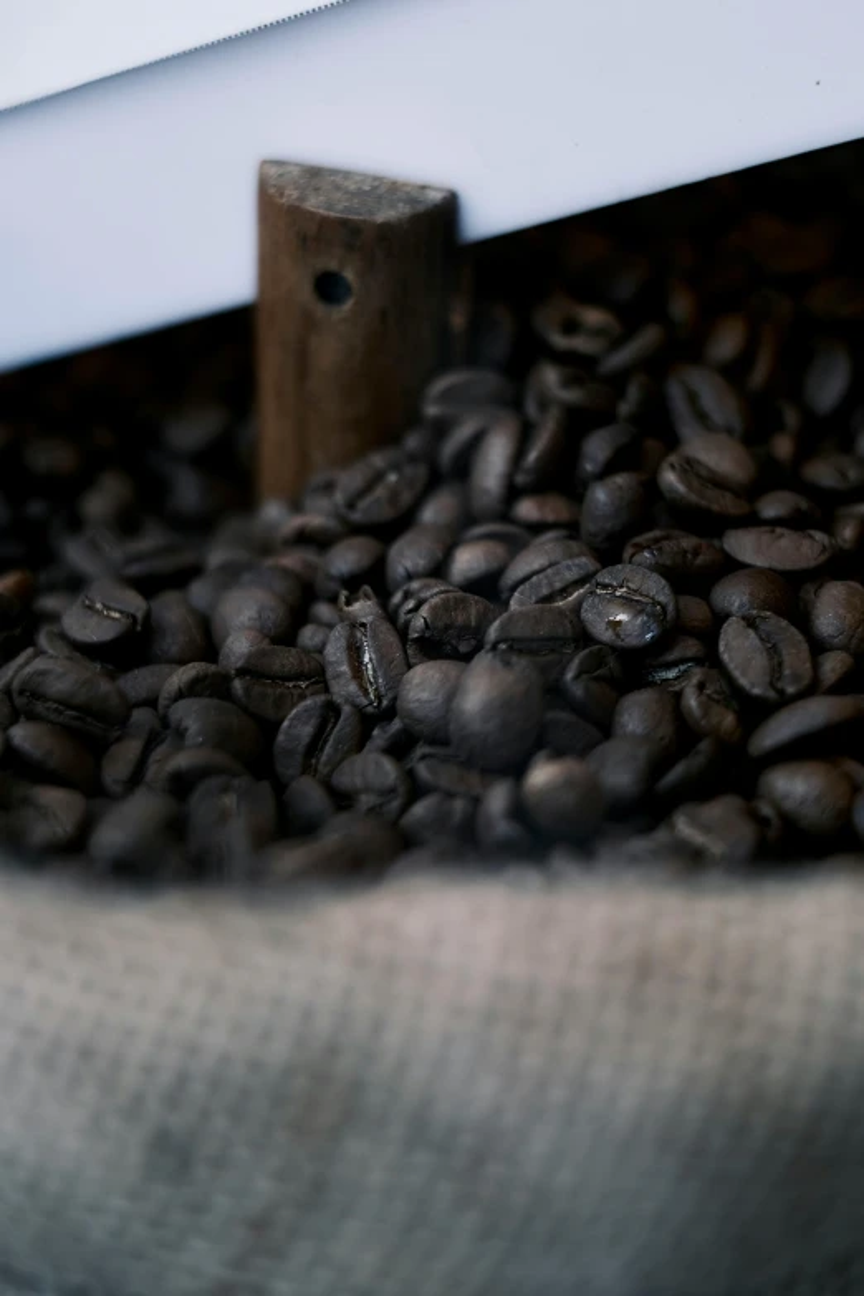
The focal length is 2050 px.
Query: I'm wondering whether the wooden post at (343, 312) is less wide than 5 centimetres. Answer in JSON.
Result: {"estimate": true}
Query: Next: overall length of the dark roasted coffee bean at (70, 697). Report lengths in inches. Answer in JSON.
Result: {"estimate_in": 0.5}
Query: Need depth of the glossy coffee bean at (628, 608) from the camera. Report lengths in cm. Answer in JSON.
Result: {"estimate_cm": 21.2}
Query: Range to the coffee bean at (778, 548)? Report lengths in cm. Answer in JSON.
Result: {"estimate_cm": 22.2}
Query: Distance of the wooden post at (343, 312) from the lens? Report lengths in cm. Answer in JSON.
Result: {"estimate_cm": 24.1}
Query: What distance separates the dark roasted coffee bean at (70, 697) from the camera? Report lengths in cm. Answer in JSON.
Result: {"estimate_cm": 21.2}
